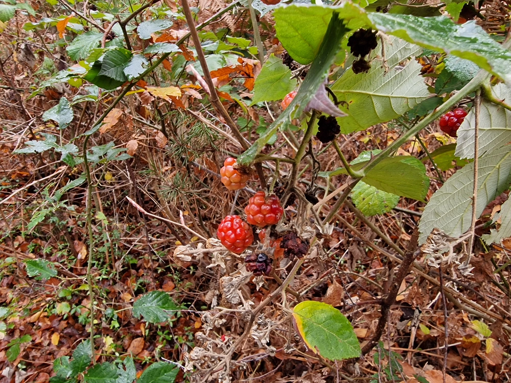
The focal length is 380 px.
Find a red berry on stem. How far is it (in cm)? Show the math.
Location: (263, 210)
Edges: (245, 211), (282, 208)
Span in the image = √((282 − 245)² + (211 − 208)²) = 37 px
Real span ≈ 1.6 cm
Distance from the camera = focal length × real span ÷ span in the image = 380 × 1.6 ÷ 37 = 16.4 cm
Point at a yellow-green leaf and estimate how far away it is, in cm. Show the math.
Location: (326, 331)
Edges: (296, 305), (357, 356)
Span in the image = √((357 − 296)² + (356 − 305)²) = 80 px
Real span ≈ 4.1 cm
Distance from the camera = focal length × real span ÷ span in the image = 380 × 4.1 ÷ 80 = 19.5 cm
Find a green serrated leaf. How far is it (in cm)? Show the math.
Location: (305, 87)
Edges: (248, 164), (346, 3)
Span in the image = √((346 − 248)² + (164 − 3)²) = 188 px
Real span ≈ 5.8 cm
Distance from the camera = focal length × real span ÷ span in the image = 380 × 5.8 ÷ 188 = 11.7 cm
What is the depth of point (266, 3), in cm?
20.5
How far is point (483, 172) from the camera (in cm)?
19.3
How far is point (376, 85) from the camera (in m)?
0.177
